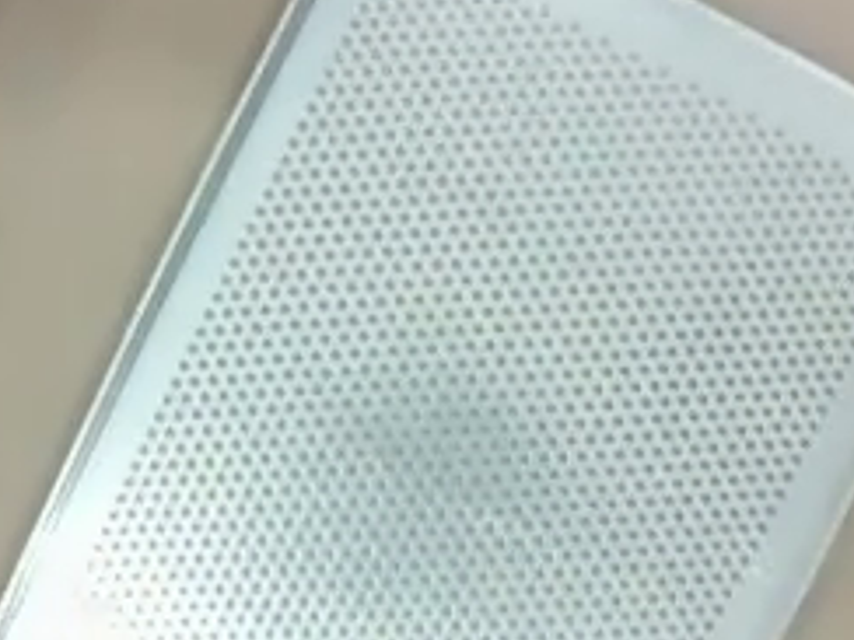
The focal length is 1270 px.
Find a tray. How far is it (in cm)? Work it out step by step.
Location: (544, 306)
Endpoints: (161, 264), (808, 581)
Size in the image = √((808 - 161)² + (581 - 264)²) = 720 px
Actual size ≈ 31.0 cm
Depth = focal length · actual size / size in the image = 1270 · 31.0 / 720 = 54.7 cm
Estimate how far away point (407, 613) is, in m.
0.537
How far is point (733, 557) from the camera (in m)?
0.527
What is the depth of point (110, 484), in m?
0.541
